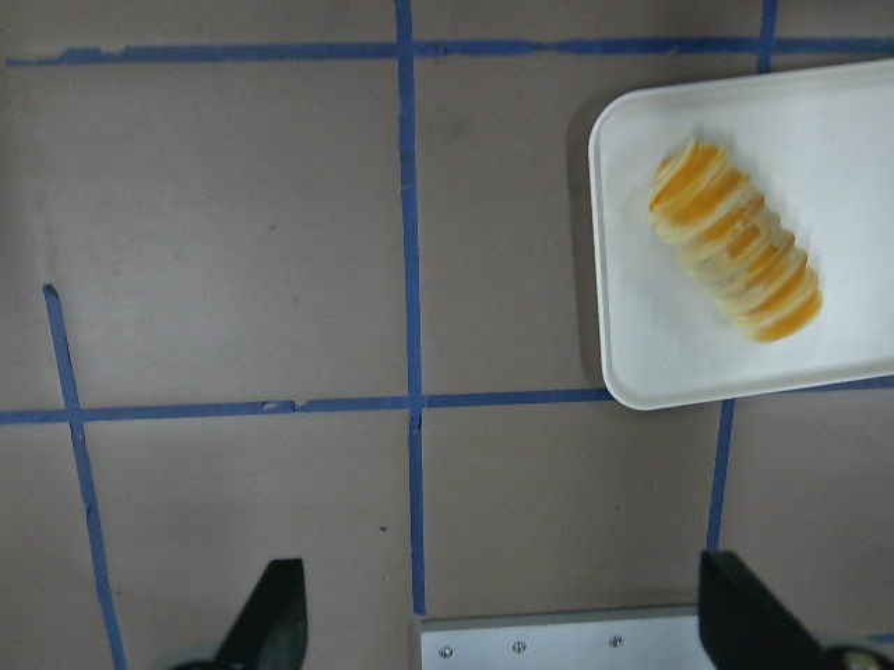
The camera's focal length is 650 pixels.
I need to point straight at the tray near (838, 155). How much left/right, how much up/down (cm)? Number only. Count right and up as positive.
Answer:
25.6, 14.9
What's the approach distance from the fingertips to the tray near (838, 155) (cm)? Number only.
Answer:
30.7
